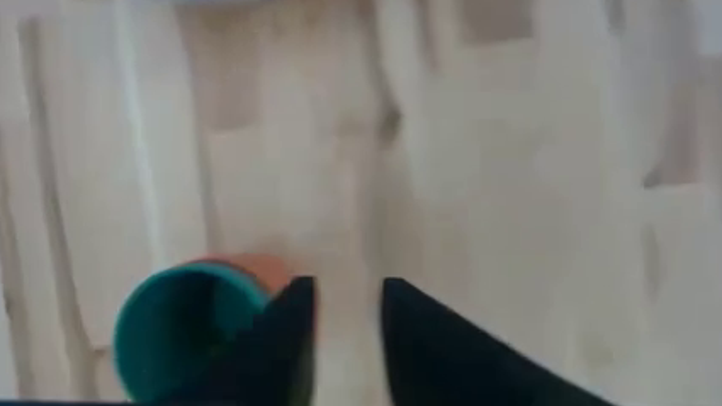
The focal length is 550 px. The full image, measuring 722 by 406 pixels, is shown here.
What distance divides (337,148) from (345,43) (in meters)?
0.069

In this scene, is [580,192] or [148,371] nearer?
[148,371]

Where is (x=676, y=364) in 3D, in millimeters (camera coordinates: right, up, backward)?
(189, -98, -354)

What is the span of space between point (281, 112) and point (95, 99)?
0.136m

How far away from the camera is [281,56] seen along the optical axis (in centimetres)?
36.2

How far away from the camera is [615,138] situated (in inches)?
13.89

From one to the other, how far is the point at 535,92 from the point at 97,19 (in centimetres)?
30.1

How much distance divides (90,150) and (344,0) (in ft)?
0.668

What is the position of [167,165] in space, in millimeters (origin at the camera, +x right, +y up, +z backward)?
(-134, 26, -368)

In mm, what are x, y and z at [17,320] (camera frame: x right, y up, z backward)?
(-252, -86, -375)

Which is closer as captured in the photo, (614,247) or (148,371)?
(148,371)

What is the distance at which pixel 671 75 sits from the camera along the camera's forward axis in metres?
0.351

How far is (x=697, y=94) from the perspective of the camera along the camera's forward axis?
0.350 meters

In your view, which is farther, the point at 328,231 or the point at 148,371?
the point at 328,231

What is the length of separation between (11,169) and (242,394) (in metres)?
0.399

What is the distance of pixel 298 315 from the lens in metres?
0.090

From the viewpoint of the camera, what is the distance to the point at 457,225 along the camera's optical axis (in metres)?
0.358

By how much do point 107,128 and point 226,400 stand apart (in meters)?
0.360

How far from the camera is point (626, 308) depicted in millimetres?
355

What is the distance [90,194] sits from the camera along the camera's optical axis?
372 mm

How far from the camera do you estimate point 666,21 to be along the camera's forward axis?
35.0 centimetres
